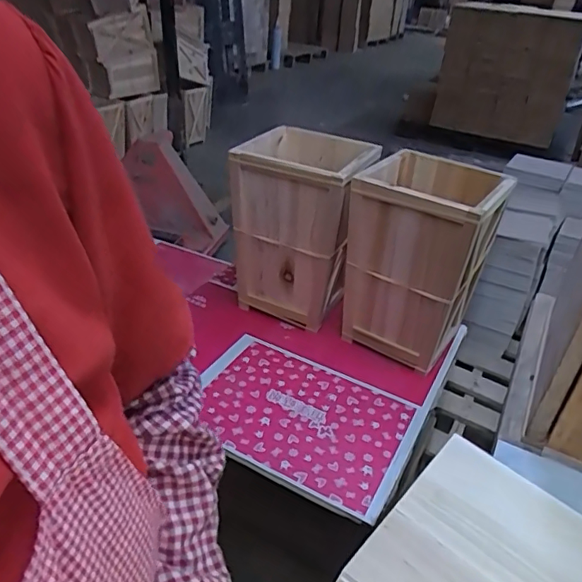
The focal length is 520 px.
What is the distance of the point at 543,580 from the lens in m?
0.426

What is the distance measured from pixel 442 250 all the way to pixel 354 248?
0.595ft

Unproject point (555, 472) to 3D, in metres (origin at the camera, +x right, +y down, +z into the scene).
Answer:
(0.281, 0.193, 0.550)

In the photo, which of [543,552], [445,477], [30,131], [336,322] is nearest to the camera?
[30,131]

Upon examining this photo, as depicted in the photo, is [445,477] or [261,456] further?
[261,456]

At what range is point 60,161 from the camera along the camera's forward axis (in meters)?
0.225

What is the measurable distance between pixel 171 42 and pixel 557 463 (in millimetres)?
2344

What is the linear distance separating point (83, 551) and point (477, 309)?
156.4cm

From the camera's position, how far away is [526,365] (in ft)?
2.345

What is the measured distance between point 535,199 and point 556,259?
0.835ft

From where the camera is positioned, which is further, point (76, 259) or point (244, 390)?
point (244, 390)

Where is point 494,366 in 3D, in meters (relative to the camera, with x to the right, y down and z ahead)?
(0.690, 0.256, 1.763)

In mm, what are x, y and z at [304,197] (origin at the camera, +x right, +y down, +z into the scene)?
(25, -181, 1003)

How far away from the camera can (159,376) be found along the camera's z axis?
1.181 ft

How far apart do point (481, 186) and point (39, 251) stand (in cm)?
95.6

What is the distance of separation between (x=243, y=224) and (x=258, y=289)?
16.8 centimetres

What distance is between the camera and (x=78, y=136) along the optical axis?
233mm

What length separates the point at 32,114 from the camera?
8.17 inches

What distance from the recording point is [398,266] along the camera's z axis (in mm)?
984

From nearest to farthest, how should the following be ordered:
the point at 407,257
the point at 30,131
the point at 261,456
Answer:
the point at 30,131 < the point at 261,456 < the point at 407,257

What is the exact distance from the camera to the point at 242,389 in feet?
3.329

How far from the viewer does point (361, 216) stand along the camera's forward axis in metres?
0.990
